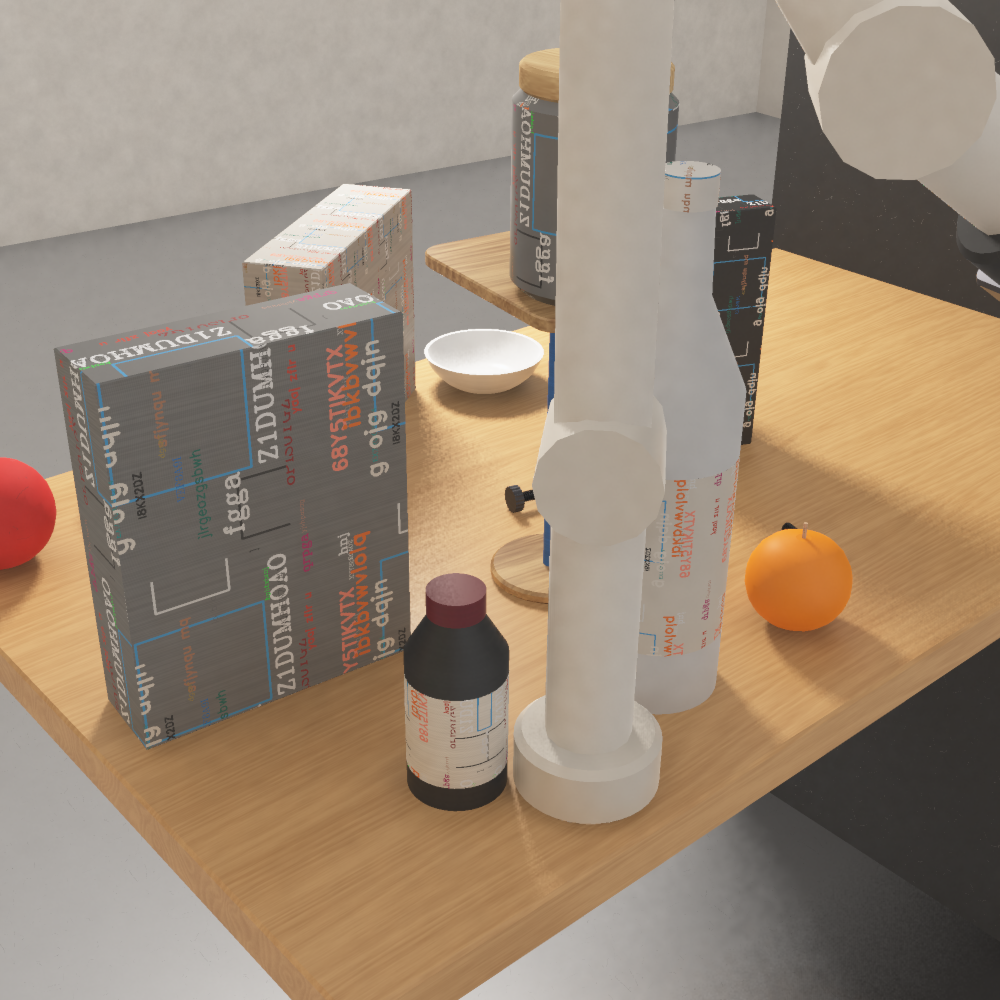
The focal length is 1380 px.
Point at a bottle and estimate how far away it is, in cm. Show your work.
Location: (456, 698)
Edge pixels: (456, 573), (456, 810)
Size in the image = 810 − 573 = 237 px
True size ≈ 12.5 cm
Depth = focal length × true size / size in the image = 1380 × 12.5 / 237 = 72.8 cm
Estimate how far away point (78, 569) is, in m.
0.914
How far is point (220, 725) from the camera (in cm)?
77.0
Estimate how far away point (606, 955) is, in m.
1.555
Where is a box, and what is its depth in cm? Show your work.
Location: (241, 503)
Edge pixels: (225, 311), (284, 696)
Size in the image = √((284 − 225)² + (696 − 311)²) = 389 px
True size ≈ 22.2 cm
Depth = focal length × true size / size in the image = 1380 × 22.2 / 389 = 78.8 cm
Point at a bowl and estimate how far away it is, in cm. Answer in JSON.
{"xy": [484, 359], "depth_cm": 121.1}
